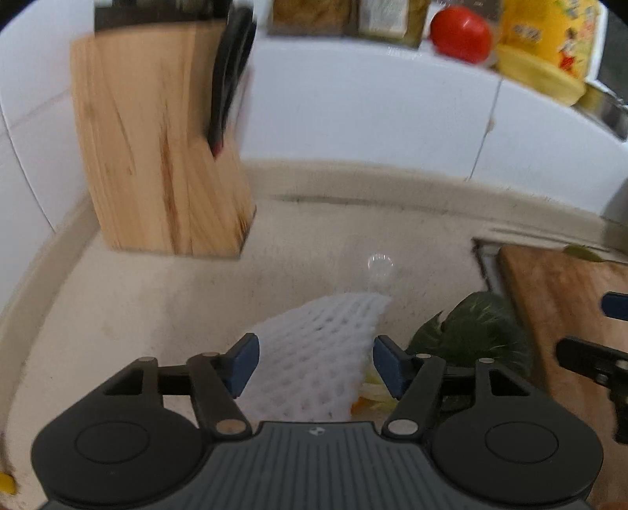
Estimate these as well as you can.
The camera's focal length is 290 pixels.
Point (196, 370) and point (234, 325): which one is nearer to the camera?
point (196, 370)
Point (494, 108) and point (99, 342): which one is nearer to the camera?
point (99, 342)
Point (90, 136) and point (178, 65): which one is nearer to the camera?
point (178, 65)
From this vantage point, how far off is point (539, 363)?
16.9 centimetres
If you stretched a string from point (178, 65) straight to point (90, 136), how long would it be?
9.7 centimetres
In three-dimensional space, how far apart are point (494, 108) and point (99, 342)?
42.2 centimetres
